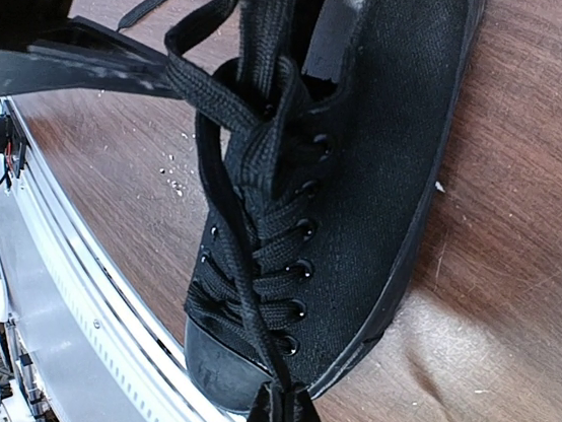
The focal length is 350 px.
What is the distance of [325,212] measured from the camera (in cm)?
11.0

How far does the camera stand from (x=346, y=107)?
0.088 metres

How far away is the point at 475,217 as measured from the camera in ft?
0.391

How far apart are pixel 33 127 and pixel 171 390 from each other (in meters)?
0.393

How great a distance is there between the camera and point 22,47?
6.8 cm

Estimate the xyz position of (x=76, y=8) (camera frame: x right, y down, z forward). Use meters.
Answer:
(-0.231, -0.229, 0.295)

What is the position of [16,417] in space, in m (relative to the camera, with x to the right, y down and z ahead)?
(-0.719, 0.562, 0.624)

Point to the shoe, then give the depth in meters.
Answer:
[374, 163], 0.101 meters

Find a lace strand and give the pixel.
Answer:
[253,306]

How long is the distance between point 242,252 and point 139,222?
164mm

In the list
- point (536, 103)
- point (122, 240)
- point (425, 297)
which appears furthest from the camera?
point (122, 240)

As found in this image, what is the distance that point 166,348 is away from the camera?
242mm

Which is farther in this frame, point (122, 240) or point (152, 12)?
point (122, 240)

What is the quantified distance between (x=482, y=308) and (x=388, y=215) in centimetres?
6.3

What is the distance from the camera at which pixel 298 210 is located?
10.5 cm

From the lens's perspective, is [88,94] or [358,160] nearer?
[358,160]

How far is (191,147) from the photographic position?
0.202m

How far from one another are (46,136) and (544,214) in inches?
18.72

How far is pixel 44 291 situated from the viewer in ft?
1.334
